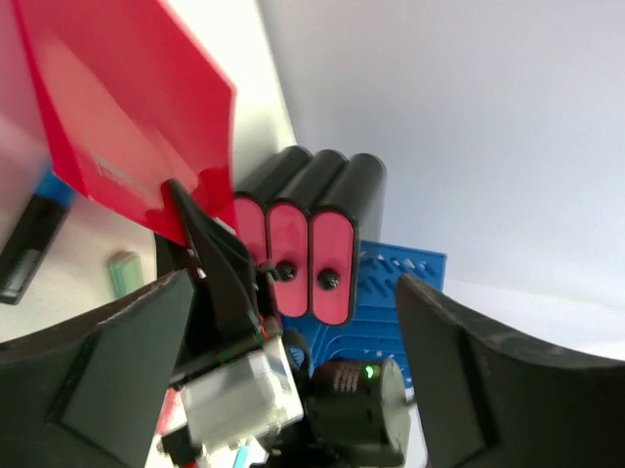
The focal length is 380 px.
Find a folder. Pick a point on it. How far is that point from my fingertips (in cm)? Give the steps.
Where the fingertips would meet: pixel (291, 280), depth ≈ 14.9 cm
Folder: pixel (346, 218), depth ≈ 45.6 cm
Ahead = object depth − fingertip depth = 45.6 − 14.9 = 30.7 cm
Right of the fingertips ≈ 5.4 cm
Down from the fingertips ≈ -3.9 cm
Distance = √(ahead² + right² + down²) = √(30.7² + 5.4² + (-3.9)²) = 31.4 cm
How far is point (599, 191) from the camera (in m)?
0.655
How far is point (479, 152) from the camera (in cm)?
65.2
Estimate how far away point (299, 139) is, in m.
0.752
